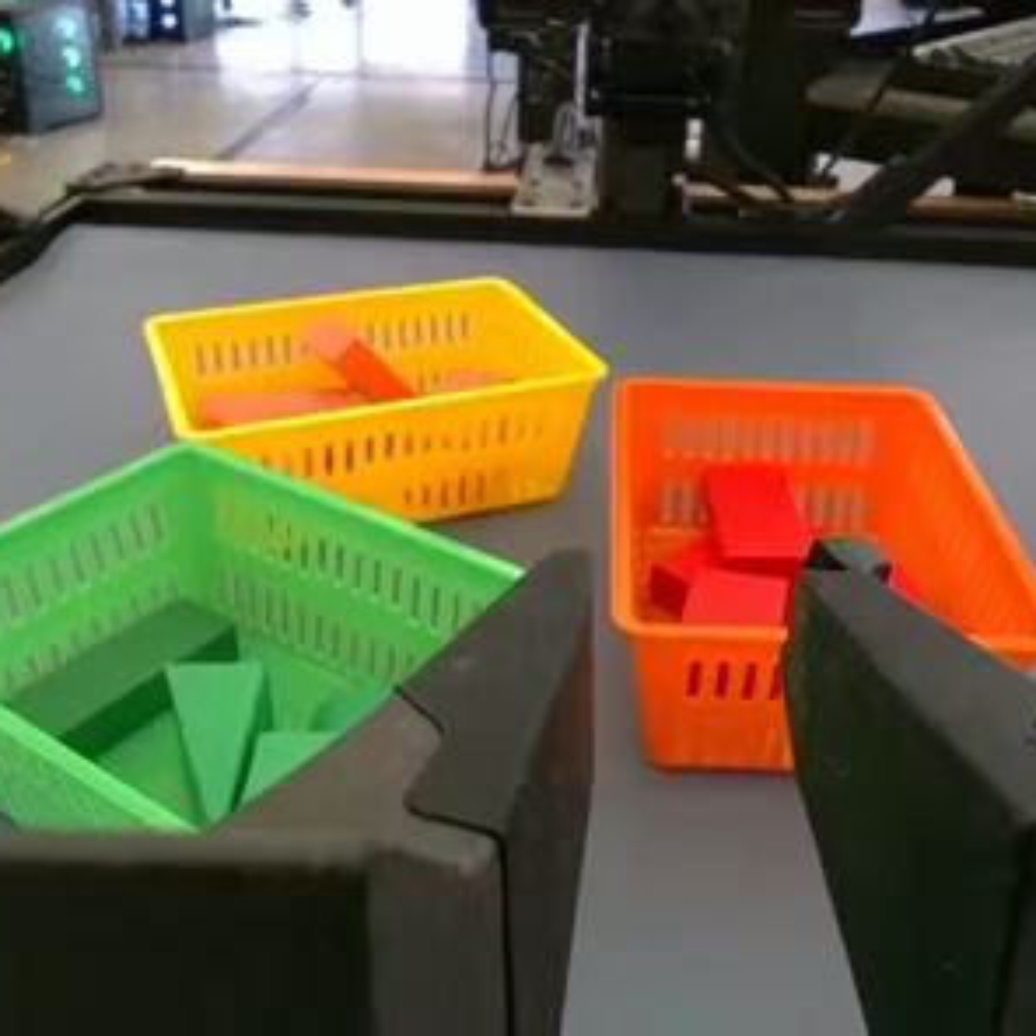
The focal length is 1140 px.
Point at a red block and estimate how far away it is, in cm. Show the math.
Pixel: (761, 530)
Opposite edges: (712, 521), (803, 521)
Size in pixels = 803 - 712 = 91 px
Physical size ≈ 3.1 cm
Depth = focal length * physical size / size in pixels = 1140 * 3.1 / 91 = 38.8 cm
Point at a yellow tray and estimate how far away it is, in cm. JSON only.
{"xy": [442, 456], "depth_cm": 40.6}
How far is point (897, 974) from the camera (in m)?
0.076
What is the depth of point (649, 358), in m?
0.578
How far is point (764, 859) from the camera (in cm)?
28.9
